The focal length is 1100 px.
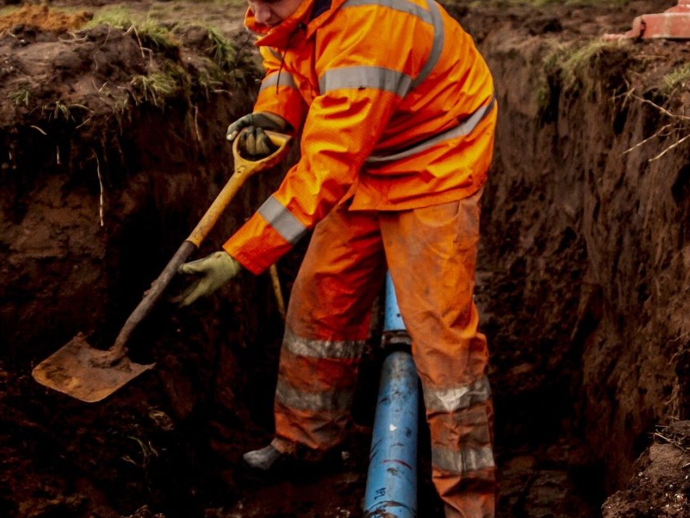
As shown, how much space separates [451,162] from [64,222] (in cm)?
152

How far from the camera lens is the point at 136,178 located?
4.51 m

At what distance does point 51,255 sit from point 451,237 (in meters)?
1.54

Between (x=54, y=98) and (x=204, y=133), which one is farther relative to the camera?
(x=204, y=133)

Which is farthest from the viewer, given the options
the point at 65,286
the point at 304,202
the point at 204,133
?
the point at 204,133

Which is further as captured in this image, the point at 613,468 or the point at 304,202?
the point at 613,468

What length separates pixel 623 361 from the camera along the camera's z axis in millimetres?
4662

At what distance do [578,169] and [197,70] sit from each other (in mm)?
2321

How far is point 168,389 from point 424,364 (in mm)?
1078

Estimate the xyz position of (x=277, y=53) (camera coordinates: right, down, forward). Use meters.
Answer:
(-0.26, -0.78, 4.14)

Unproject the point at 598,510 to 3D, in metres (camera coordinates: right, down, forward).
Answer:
(1.02, 1.00, 4.48)

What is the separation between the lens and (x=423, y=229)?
409 centimetres

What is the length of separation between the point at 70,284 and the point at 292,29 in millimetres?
1309

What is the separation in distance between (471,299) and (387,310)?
1401 millimetres

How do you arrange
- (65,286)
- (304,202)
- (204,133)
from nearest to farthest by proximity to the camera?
(304,202) → (65,286) → (204,133)

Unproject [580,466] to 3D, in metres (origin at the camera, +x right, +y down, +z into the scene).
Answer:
(1.02, 0.89, 4.83)

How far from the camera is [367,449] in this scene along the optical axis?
4.88m

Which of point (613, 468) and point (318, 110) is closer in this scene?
point (318, 110)

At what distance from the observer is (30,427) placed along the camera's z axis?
3914mm

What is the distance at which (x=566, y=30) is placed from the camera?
885 cm

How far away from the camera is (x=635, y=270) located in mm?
4790

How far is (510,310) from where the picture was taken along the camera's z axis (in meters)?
6.63

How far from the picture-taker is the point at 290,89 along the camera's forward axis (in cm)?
439
